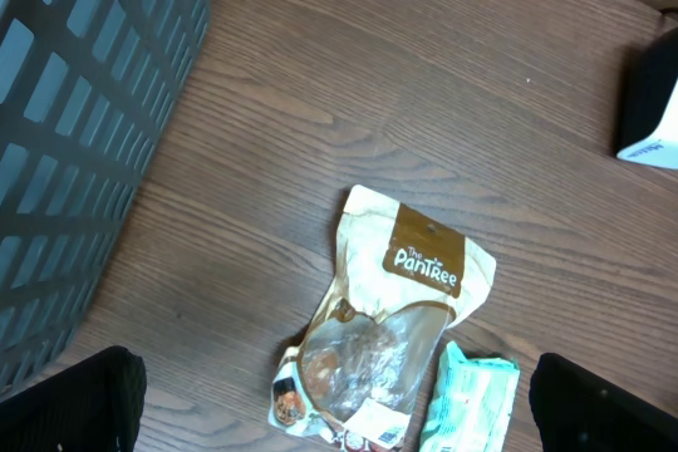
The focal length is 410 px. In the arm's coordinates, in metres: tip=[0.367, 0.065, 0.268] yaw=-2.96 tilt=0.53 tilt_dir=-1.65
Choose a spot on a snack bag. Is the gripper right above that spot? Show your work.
Snack bag: at (414, 271)
Where the gripper would land: (287, 280)
Offset right in the image ≈ 0.101 m
Offset up in the image ≈ 0.011 m
Image right, in the arm's axes = (cos(yaw), sin(yaw)) = (cos(-2.96), sin(-2.96)) = (-0.984, -0.181)
Image up, in the arm's axes = (-sin(yaw), cos(yaw)) = (0.181, -0.984)
Move = offset right × image right + offset up × image up = 0.101 × (-0.984, -0.181) + 0.011 × (0.181, -0.984) = (-0.097, -0.029) m
Goal = tip + move = (0.367, 0.065) + (-0.097, -0.029) = (0.270, 0.036) m
Length of the move = √((-0.097)² + (-0.029)²) = 0.101 m
Lined up (within 0.02 m)? 0.101 ≥ 0.02, so no
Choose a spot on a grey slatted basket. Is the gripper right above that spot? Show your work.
Grey slatted basket: at (72, 67)
Where the gripper would land: (287, 280)
Offset right in the image ≈ -0.099 m
Offset up in the image ≈ 0.104 m
Image right, in the arm's axes = (cos(yaw), sin(yaw)) = (cos(-2.96), sin(-2.96)) = (-0.984, -0.181)
Image up, in the arm's axes = (-sin(yaw), cos(yaw)) = (0.181, -0.984)
Move = offset right × image right + offset up × image up = -0.099 × (-0.984, -0.181) + 0.104 × (0.181, -0.984) = (0.116, -0.084) m
Goal = tip + move = (0.367, 0.065) + (0.116, -0.084) = (0.483, -0.019) m
Length of the move = √(0.116² + (-0.084)²) = 0.143 m
Lined up (within 0.02 m)? 0.143 ≥ 0.02, so no
